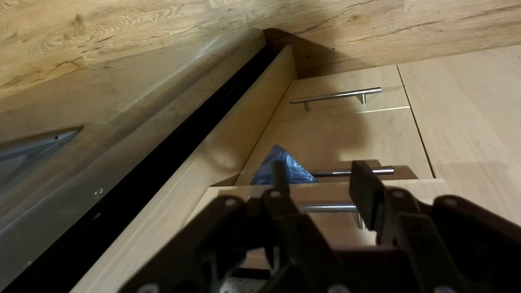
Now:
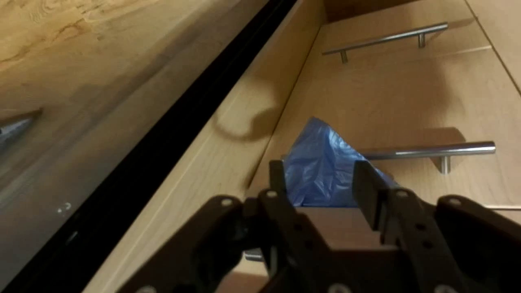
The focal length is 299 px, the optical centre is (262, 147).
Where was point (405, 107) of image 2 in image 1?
[346, 145]
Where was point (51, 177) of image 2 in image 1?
[92, 169]
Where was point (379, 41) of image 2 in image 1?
[332, 96]
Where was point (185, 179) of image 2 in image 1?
[181, 182]
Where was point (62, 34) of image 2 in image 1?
[59, 68]
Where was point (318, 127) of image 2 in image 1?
[279, 152]
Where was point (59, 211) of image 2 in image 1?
[95, 193]
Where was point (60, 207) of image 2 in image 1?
[96, 191]
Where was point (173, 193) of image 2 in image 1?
[172, 189]
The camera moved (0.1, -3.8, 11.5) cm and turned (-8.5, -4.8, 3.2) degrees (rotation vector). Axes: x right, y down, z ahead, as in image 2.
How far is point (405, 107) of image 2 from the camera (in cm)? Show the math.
In image 1: (346, 145)
Lens distortion: small
Without the rotation = (346, 145) rotated by (8.5, 4.8, -3.2) degrees = (374, 94)
Shift in x = 374 - 405 = -31 px
Pixels from centre = 374 - 262 = 112 px
Depth = (focal length * move right - pixels from centre * move ahead) / shift = (299 * 0.1 - 112 * 11.5) / (-31) = (29.9 - 1288) / (-31) = -1258.1 / (-31) = 40.6 cm
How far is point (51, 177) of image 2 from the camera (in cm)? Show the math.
In image 1: (92, 169)
Lens distortion: small
Without the rotation = (92, 169) rotated by (8.5, 4.8, -3.2) degrees = (124, 133)
Shift in x = 124 - 51 = 73 px
Pixels from centre = 124 - 262 = -138 px
Depth = (focal length * move right - pixels from centre * move ahead) / shift = (299 * 0.1 - (-138) * 11.5) / 73 = (29.9 - (-1587)) / 73 = 1616.9 / 73 = 22.1 cm
